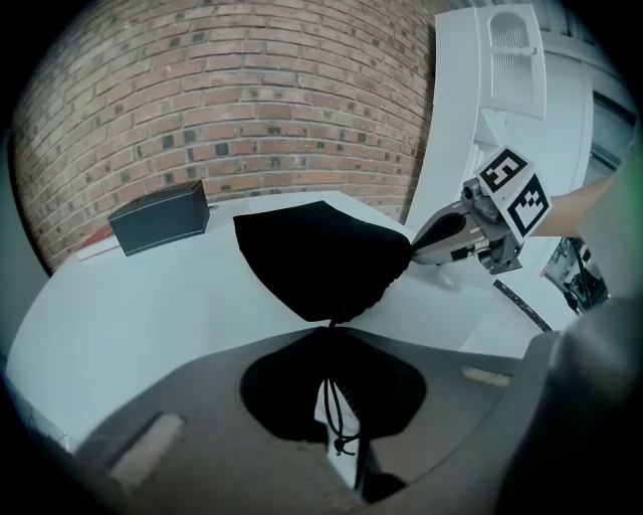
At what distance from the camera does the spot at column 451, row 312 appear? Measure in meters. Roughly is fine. 0.16 meters
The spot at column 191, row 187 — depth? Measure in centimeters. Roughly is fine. 23 centimeters
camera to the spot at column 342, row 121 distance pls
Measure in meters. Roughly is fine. 0.47 meters
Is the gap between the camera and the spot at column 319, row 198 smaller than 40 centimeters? nope
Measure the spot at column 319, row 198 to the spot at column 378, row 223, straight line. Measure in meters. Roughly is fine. 0.24 meters
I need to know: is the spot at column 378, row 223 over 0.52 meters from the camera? nope
